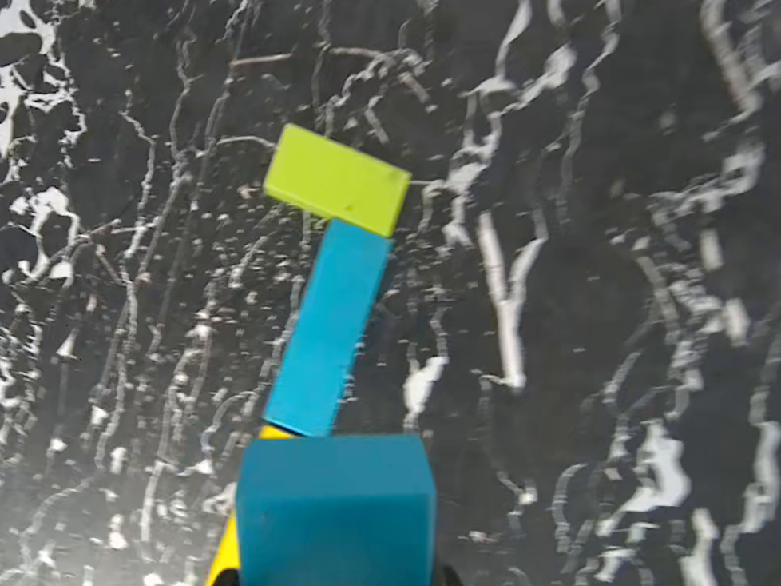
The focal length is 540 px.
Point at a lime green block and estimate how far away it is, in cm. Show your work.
Position in the image: (323, 177)
Edge pixels: (274, 156), (400, 207)
Span in pixels = √((400 − 274)² + (207 − 156)²) = 136 px
Actual span ≈ 6.1 cm
Distance from the camera = focal length × actual span ÷ span in pixels = 540 × 6.1 ÷ 136 = 24.2 cm
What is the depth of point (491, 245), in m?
0.263
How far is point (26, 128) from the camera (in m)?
0.248
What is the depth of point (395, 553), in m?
0.077
